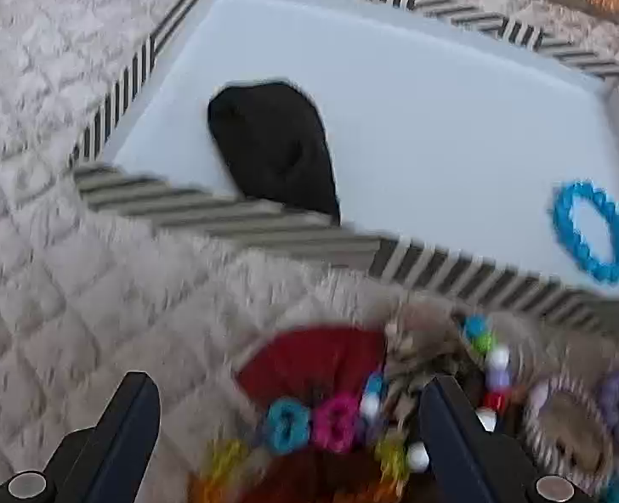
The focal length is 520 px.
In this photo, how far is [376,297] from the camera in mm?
242

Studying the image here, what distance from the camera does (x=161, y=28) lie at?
0.929ft

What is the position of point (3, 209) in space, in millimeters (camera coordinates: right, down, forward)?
(-162, -23, 244)

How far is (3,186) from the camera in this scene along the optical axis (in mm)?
253

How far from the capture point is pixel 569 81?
0.36m

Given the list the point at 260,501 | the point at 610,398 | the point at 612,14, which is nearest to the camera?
the point at 260,501

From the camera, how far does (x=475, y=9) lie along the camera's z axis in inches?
13.49

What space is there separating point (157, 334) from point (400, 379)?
10.4cm

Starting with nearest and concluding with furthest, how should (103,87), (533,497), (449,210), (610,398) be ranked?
(533,497), (610,398), (449,210), (103,87)

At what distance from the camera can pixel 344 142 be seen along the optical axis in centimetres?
29.1

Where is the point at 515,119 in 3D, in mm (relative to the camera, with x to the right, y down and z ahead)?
(140, -89, 328)

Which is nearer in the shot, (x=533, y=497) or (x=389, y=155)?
(x=533, y=497)

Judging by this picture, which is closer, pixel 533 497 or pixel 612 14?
pixel 533 497

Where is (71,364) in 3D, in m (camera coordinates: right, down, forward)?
(-0.101, 0.048, 0.203)

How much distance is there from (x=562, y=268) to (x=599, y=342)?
46 millimetres

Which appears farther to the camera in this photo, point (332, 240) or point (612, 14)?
point (612, 14)

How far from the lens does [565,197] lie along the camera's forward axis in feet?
0.94

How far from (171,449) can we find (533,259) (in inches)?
8.02

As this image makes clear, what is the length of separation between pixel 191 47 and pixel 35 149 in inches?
4.89

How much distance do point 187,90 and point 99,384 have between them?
0.18 metres

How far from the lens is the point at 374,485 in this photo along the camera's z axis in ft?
0.54

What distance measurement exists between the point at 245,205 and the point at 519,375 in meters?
0.15

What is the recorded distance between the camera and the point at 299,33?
0.35 m
